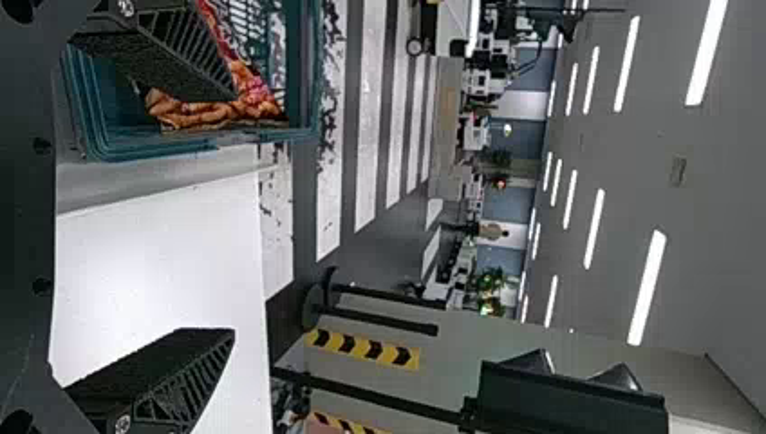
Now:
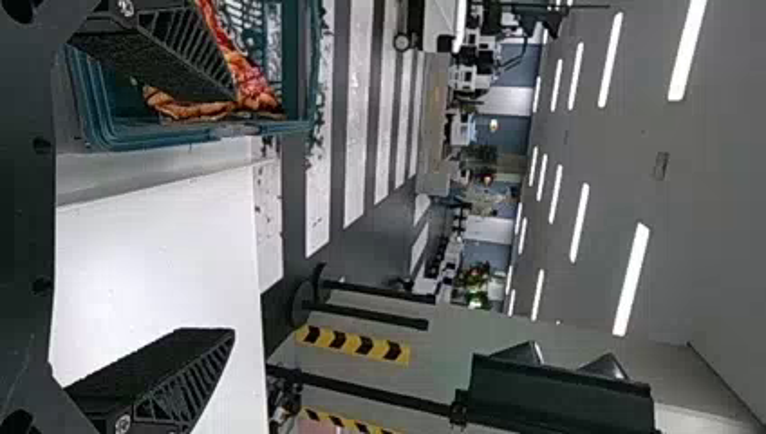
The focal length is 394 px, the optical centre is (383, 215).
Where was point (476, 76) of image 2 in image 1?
[489, 81]
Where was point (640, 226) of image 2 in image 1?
[656, 234]
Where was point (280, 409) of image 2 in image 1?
[289, 412]
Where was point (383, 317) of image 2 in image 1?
[393, 322]
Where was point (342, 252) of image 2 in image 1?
[353, 256]
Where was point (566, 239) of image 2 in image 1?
[580, 245]
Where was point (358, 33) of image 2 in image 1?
[371, 39]
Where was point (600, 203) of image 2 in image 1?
[616, 209]
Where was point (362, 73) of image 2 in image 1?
[374, 78]
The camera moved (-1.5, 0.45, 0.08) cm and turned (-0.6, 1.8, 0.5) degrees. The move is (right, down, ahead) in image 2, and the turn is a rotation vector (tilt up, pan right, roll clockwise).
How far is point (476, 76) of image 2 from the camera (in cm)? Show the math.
In image 1: (489, 81)
Lens distortion: small
Corrected for the turn = (489, 81) rotated by (0.6, -1.8, -0.5) degrees = (475, 77)
Disparity in x = 475 - 476 = -1 px, too small to triangulate
Depth: about 907.4 cm
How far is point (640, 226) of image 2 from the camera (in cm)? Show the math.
In image 1: (656, 234)
Lens distortion: small
Corrected for the turn = (656, 234) rotated by (0.6, -1.8, -0.5) degrees = (638, 227)
Disparity in x = 638 - 640 = -2 px, too small to triangulate
Depth: about 380.9 cm
